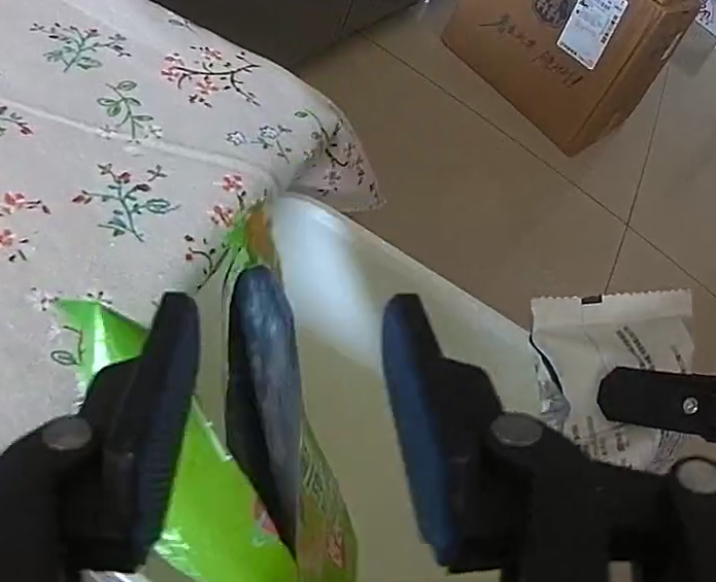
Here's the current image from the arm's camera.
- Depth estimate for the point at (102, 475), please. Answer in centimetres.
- approximately 7.7 cm
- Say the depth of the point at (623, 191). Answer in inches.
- approximately 39.9 in
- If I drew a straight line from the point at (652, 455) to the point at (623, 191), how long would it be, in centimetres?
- approximately 89.1 cm
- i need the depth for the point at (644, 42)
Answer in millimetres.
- approximately 831 mm
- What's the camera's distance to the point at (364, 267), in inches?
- approximately 14.1 in
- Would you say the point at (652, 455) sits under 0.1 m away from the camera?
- no
